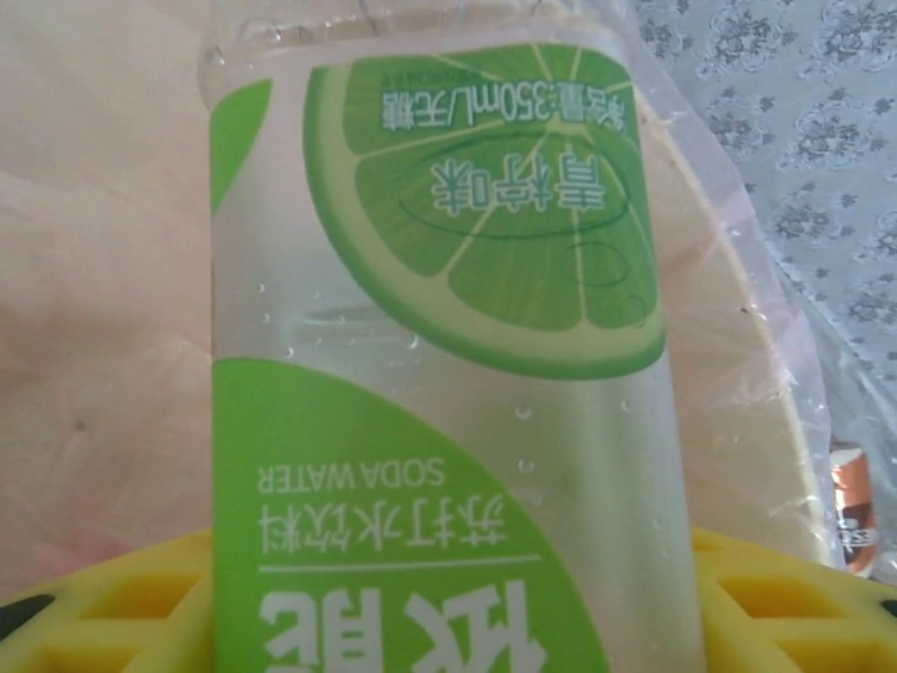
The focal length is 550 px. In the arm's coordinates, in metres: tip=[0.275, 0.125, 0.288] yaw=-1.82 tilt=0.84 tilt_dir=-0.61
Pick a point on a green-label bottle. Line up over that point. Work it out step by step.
Green-label bottle: at (435, 281)
Spot straight below the gripper: (463, 544)
Gap right in the picture ≈ -0.018 m
Gap up in the picture ≈ 0.030 m
Picture right, in the arm's axes = (cos(yaw), sin(yaw)) = (cos(-1.82), sin(-1.82)) = (-0.247, -0.969)
Picture up, in the arm's axes = (-sin(yaw), cos(yaw)) = (0.969, -0.247)
Move = gap right × picture right + gap up × picture up = -0.018 × (-0.247, -0.969) + 0.030 × (0.969, -0.247) = (0.034, 0.010) m
Goal = tip + move = (0.275, 0.125) + (0.034, 0.010) = (0.309, 0.135) m
Distance to move = √(0.034² + 0.010²) = 0.035 m
Lined up before the move (within 0.02 m)? 0.035 ≥ 0.02, so no
